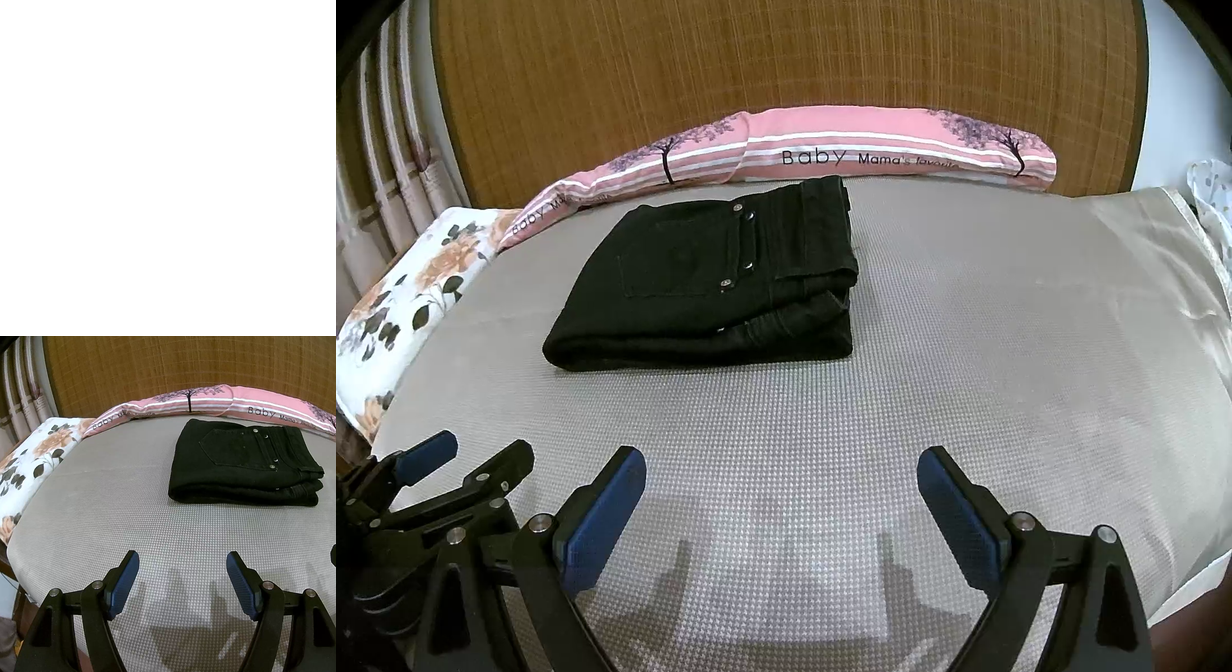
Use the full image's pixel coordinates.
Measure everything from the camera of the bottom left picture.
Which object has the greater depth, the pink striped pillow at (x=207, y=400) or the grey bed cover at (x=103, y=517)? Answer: pink striped pillow
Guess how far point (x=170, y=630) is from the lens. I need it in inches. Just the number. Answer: 4.9
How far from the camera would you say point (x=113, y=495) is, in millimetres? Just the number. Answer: 273
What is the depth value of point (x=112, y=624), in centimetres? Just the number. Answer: 13.4
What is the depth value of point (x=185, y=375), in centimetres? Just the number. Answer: 50.6
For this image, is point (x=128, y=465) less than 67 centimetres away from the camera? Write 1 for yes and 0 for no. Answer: 1
